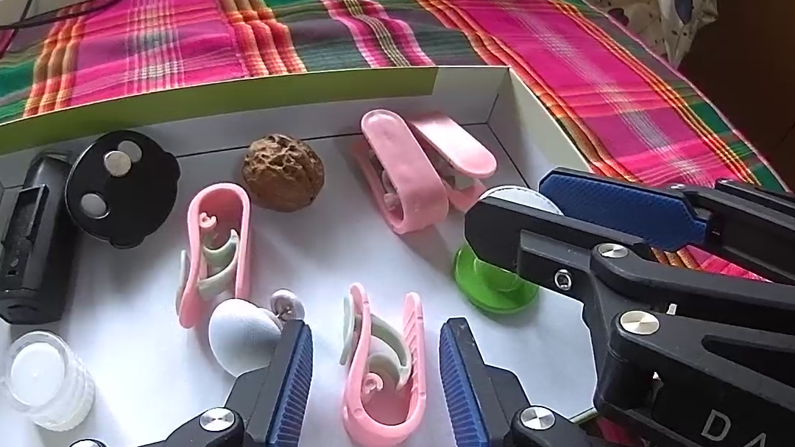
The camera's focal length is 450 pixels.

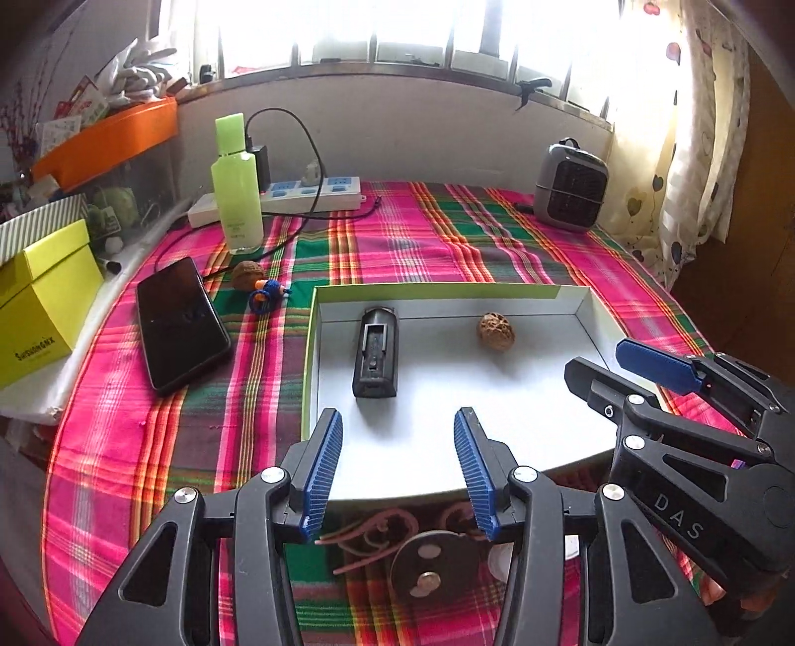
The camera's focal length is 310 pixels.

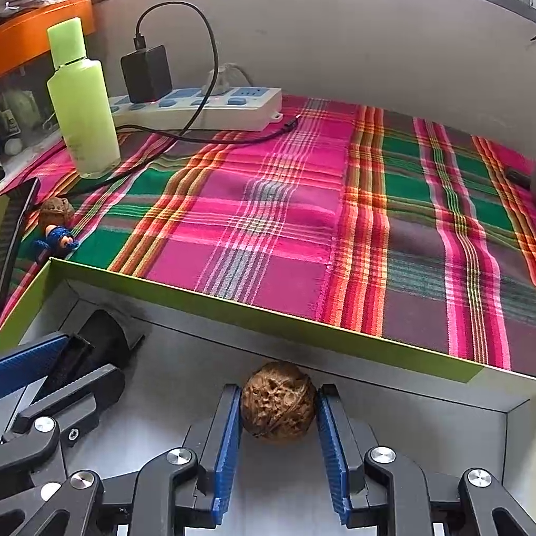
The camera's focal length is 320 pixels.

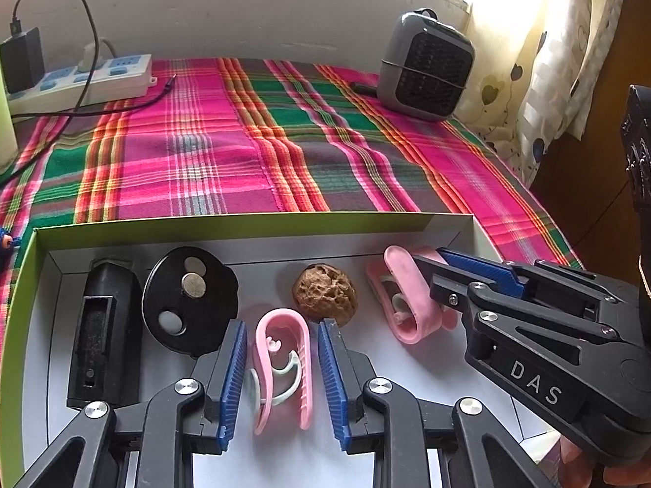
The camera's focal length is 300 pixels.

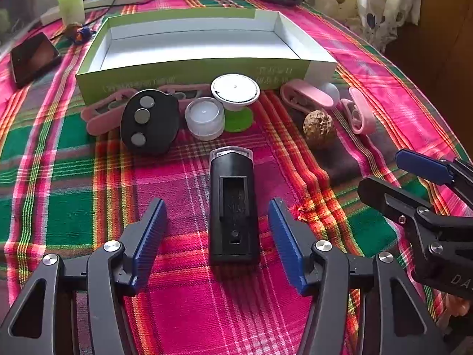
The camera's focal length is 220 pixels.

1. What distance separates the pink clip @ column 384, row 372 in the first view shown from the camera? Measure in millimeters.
122 mm
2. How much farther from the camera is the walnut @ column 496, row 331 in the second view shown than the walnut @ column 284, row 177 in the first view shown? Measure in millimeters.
61 mm
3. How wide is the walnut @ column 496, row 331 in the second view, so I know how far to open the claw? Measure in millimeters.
25 mm
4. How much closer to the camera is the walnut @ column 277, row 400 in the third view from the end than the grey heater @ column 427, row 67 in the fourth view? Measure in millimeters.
167 mm
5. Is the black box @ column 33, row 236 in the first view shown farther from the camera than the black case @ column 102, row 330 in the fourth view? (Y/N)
Y
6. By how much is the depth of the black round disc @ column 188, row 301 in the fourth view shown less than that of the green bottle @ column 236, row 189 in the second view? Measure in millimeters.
137 mm
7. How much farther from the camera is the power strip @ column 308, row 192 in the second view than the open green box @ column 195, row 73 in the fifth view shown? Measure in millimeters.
203 mm
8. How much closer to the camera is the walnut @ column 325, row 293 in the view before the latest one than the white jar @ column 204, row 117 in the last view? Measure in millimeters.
26 mm
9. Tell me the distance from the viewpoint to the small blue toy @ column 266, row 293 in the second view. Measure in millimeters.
230 mm
